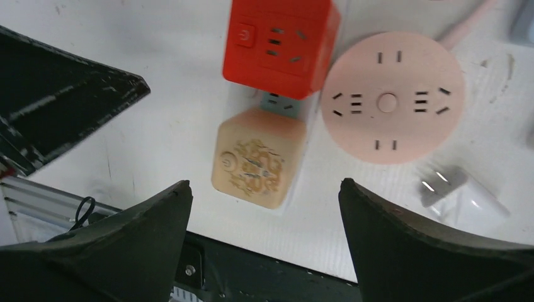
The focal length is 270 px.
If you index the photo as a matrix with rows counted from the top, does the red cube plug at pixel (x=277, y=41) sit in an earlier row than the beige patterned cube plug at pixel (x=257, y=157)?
yes
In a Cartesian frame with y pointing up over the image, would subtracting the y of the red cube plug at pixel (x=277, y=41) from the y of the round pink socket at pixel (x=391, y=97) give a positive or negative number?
negative
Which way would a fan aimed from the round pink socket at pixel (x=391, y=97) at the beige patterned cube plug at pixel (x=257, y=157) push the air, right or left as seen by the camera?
left
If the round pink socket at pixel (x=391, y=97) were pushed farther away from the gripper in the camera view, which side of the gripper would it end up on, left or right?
right
